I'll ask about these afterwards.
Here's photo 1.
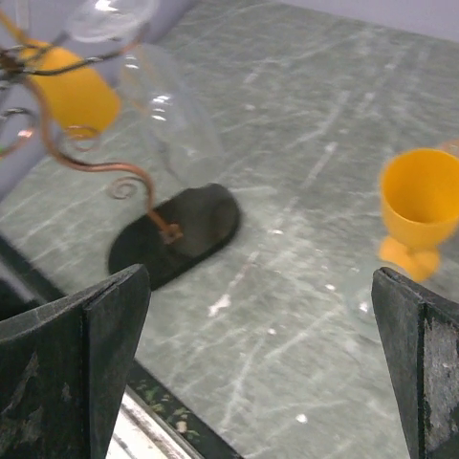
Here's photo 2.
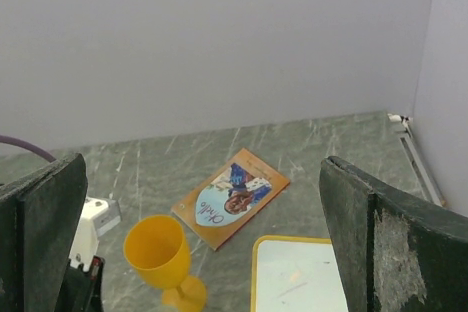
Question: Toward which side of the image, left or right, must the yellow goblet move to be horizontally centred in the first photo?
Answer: Left.

